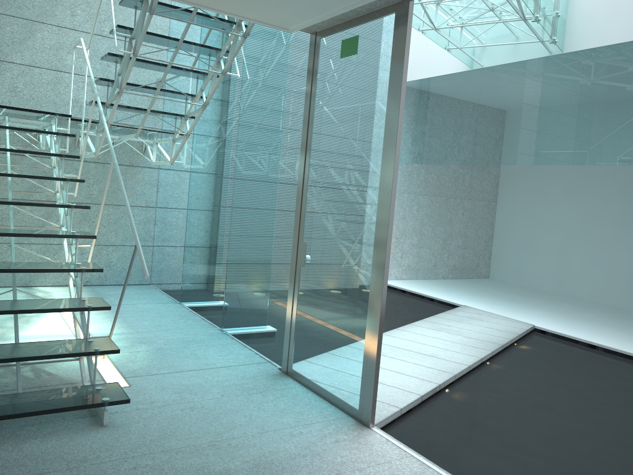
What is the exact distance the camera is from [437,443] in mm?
2664

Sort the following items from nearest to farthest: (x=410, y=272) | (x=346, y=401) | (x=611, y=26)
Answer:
(x=346, y=401) < (x=611, y=26) < (x=410, y=272)

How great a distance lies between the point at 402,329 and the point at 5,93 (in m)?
4.06

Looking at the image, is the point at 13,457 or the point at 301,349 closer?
the point at 13,457

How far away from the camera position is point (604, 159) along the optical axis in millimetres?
4876

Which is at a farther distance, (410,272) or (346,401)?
(410,272)

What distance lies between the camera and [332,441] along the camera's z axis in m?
2.45

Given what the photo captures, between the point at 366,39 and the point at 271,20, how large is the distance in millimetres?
532

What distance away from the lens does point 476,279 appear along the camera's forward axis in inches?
330

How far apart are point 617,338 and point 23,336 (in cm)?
499

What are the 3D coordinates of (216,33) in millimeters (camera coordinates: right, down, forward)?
(-830, -1532, 4528)

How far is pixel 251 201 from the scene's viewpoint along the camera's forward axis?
3834 mm

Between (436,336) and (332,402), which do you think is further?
(436,336)

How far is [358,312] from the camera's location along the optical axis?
9.05ft

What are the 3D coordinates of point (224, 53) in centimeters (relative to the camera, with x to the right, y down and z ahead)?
(-66, -119, 397)

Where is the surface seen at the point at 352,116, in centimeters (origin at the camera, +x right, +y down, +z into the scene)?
(19, -54, 288)

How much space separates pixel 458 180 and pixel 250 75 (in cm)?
493

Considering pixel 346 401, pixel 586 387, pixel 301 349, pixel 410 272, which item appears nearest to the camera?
pixel 346 401

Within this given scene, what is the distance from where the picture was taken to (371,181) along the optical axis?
272 cm

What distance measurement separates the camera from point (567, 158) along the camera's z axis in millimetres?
5176

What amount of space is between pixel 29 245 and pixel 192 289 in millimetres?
1674

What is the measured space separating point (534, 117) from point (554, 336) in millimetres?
2159

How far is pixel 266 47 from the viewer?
3.75 meters
